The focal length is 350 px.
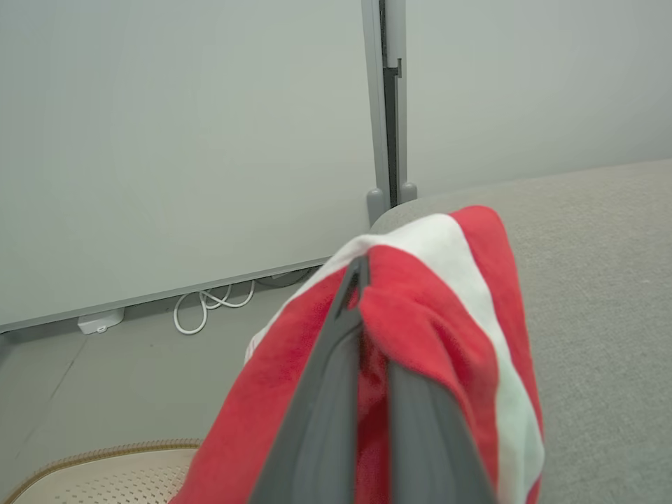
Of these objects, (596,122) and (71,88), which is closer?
(71,88)

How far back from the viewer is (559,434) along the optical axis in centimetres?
20.1

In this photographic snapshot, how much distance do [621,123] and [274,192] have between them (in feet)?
2.776

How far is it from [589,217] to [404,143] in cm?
42.9

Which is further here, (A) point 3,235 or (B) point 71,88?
(A) point 3,235

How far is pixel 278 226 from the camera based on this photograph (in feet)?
2.586

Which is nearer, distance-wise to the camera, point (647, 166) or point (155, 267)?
point (647, 166)

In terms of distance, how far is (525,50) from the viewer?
62.4 cm

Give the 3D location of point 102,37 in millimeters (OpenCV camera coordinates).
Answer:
(-362, -333, 550)

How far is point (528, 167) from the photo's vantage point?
2.564 feet

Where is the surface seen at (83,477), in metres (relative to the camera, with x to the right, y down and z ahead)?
(-0.330, 0.295, 0.468)

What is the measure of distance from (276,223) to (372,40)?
0.414 m

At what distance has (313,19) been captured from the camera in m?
0.568

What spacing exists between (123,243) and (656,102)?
126.8cm

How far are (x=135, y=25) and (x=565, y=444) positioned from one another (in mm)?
744

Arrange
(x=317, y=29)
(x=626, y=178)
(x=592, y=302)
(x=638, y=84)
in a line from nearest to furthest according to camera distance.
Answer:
(x=592, y=302)
(x=626, y=178)
(x=317, y=29)
(x=638, y=84)

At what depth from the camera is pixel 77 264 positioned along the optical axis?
0.773 metres

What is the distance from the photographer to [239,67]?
1.961 feet

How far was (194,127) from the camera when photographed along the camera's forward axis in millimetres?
645

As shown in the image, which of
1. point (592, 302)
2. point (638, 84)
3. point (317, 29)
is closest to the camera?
point (592, 302)

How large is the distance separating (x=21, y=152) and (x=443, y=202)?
2.372 feet

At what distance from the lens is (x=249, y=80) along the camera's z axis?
61.1 cm

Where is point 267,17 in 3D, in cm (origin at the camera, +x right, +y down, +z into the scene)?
(-11.1, -38.2, 56.0)
